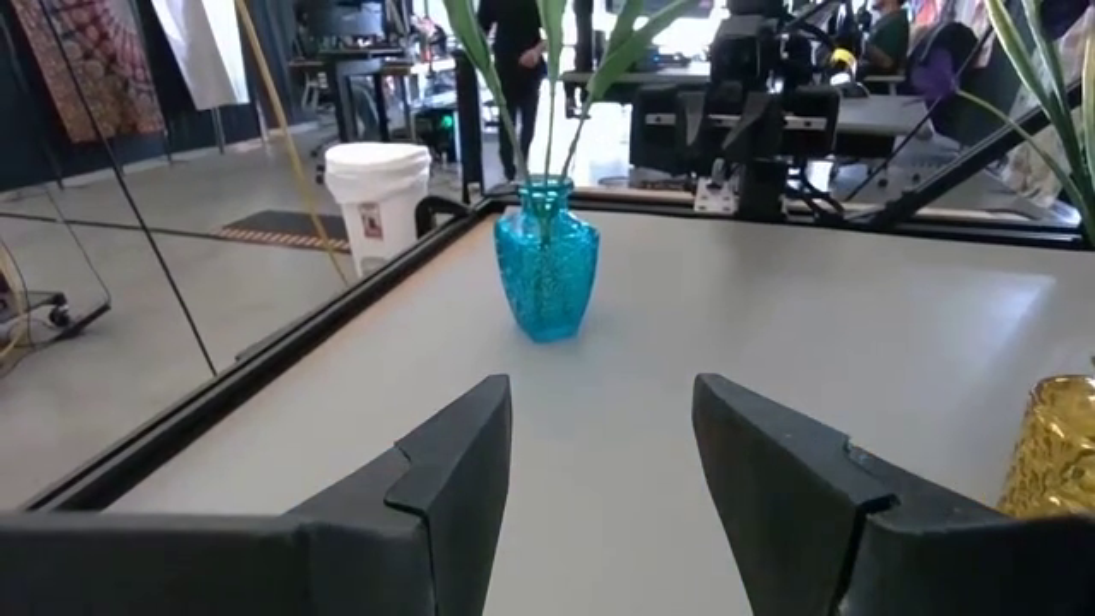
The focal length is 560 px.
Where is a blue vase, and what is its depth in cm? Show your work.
Location: (544, 240)
Endpoints: (546, 177), (546, 341)
Size in the image = 341 - 177 = 164 px
Real size: about 13.3 cm
Depth = focal length * real size / size in the image = 560 * 13.3 / 164 = 45.4 cm
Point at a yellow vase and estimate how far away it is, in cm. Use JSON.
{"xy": [1051, 476], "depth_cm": 26.0}
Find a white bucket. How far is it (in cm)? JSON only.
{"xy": [373, 171], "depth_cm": 235.0}
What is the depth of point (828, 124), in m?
0.493
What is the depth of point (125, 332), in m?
2.304
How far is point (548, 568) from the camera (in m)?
0.263
